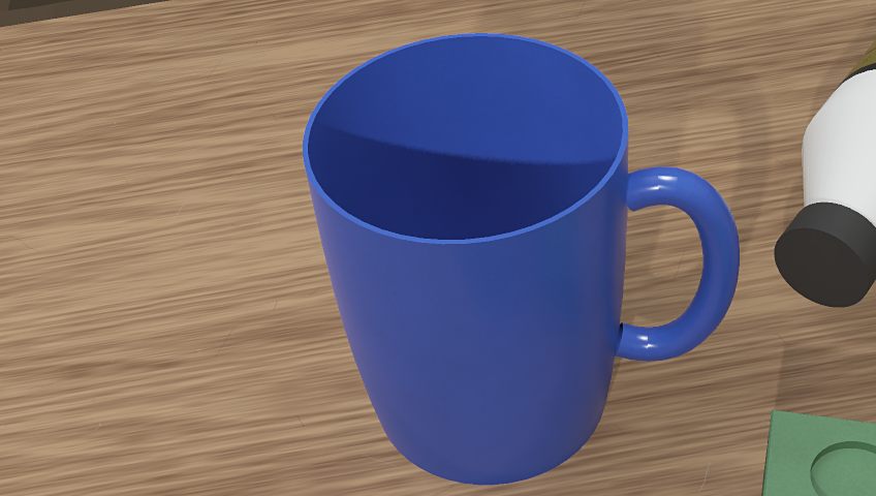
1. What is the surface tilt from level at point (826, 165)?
about 49 deg
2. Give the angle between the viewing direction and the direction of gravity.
about 46 deg
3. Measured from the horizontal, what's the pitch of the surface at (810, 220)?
about 26 deg
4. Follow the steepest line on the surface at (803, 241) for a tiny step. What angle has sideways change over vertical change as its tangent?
about 0 deg
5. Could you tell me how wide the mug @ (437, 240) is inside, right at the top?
about 8.1 cm
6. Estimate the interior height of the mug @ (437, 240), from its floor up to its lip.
about 10.1 cm
